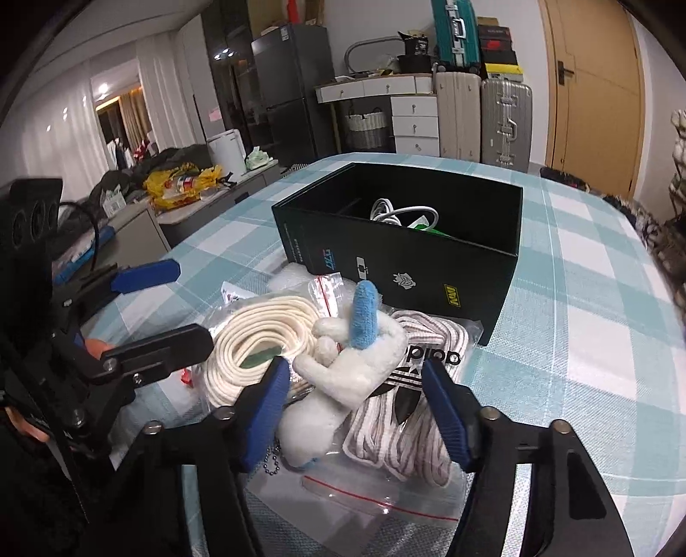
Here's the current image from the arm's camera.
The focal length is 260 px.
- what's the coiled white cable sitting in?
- It's inside the open black box on the table.
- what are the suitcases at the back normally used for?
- They're for packing and carrying clothes and belongings when travelling.
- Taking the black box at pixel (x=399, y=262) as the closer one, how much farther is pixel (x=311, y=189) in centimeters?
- 6 centimetres
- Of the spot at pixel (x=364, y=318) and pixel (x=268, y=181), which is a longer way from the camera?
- pixel (x=268, y=181)
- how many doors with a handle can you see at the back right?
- just one
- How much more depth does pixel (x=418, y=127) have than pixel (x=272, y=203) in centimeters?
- 117 centimetres
